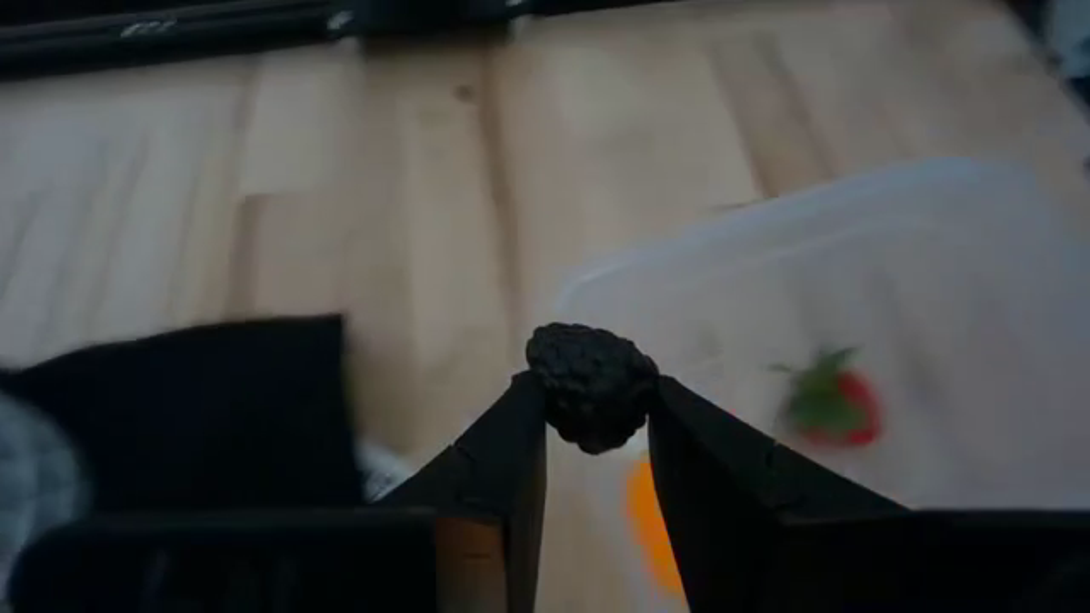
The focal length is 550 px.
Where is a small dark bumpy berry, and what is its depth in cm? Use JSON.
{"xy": [590, 387], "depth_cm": 10.1}
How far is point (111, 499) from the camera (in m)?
0.222
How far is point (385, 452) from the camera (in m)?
0.237
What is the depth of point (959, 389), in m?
0.241
